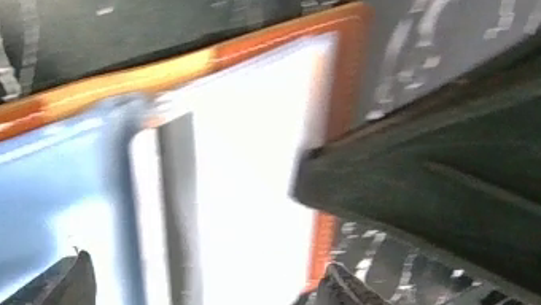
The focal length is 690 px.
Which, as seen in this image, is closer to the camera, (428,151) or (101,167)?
(101,167)

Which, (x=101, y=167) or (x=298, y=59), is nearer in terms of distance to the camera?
(x=101, y=167)

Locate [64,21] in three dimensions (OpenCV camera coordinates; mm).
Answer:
(-41, -26, 135)

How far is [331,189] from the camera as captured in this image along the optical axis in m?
0.20

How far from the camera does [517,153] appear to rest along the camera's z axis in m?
0.17

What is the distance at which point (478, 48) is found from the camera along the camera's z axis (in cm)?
26.3

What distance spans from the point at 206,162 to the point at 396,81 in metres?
0.09

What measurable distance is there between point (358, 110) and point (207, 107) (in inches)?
2.93

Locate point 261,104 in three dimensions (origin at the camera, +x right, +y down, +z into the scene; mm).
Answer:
(-3, -12, 179)

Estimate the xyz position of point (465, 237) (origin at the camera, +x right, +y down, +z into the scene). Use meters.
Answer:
(0.052, 0.023, 0.188)

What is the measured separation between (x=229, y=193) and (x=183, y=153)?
2.4cm

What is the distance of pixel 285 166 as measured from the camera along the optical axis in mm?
198

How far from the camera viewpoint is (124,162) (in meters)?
0.16

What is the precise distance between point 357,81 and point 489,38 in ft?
0.25

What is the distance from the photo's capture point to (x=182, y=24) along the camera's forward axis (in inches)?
6.17

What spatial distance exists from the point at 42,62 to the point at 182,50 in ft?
0.12

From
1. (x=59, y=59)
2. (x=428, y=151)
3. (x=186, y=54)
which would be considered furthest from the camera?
(x=428, y=151)

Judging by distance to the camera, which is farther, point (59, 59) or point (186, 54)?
point (186, 54)

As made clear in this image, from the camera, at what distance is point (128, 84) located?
0.15 meters

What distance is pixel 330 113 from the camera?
0.21 m

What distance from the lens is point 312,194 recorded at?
19.7 centimetres

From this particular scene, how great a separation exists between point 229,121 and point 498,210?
73mm

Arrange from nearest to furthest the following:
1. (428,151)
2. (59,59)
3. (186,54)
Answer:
(59,59) → (186,54) → (428,151)
